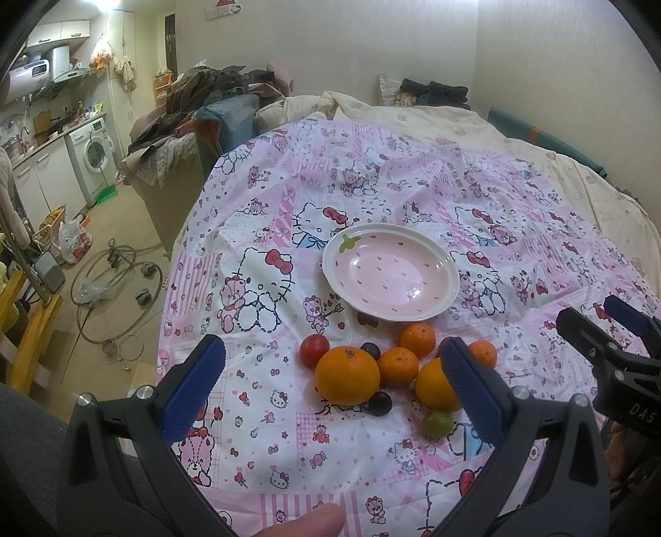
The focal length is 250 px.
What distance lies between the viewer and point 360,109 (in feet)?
2.903

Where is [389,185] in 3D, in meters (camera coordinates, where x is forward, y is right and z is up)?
(0.549, 0.130, 0.180)

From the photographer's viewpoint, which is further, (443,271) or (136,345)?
(136,345)

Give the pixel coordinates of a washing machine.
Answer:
(93, 155)

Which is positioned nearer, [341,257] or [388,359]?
[388,359]

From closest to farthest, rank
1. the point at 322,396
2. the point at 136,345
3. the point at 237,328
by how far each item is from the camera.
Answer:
the point at 322,396 < the point at 237,328 < the point at 136,345

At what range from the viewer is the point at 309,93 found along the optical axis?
133.4cm

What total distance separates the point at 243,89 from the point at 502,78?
1.656 metres

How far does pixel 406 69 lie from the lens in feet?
4.209

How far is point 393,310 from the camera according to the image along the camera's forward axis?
319 millimetres

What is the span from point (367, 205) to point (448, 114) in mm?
1126

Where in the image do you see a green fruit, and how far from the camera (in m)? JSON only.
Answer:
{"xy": [438, 421], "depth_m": 0.191}

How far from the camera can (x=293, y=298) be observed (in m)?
0.311

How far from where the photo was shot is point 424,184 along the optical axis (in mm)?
526

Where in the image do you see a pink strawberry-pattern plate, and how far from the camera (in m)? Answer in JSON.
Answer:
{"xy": [391, 272], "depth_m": 0.375}

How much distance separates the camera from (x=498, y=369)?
24.4 centimetres

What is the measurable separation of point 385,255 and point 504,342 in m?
0.230

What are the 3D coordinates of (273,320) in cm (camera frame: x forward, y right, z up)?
(28.6, -6.9, -6.5)

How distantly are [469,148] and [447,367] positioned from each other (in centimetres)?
109.0

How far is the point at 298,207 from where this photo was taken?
46.3cm
